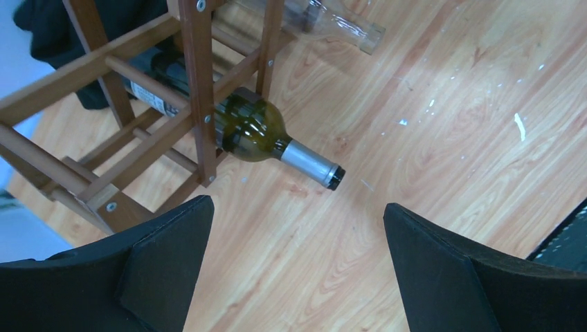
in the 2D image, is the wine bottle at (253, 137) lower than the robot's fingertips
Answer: No.
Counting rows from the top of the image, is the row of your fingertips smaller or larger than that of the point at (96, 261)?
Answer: The row number is smaller for the fingertips.
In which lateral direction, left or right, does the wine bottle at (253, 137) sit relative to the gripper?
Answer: Left, judging by the image.
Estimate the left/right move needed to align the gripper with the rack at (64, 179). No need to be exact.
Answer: Best guess: 6 inches left.
